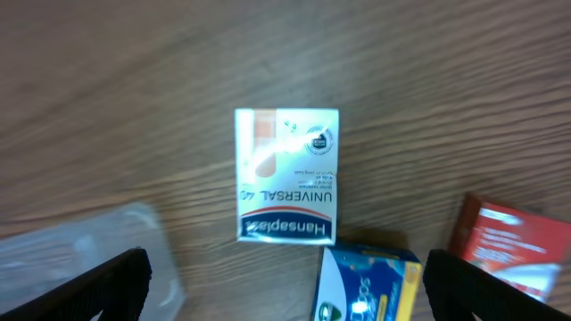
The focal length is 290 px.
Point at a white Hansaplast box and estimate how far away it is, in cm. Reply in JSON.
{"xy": [286, 136], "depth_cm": 22.4}
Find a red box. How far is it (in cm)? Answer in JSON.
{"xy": [510, 241], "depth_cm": 22.7}
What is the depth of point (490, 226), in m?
0.225
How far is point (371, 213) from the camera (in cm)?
26.2
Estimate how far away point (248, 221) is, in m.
0.234
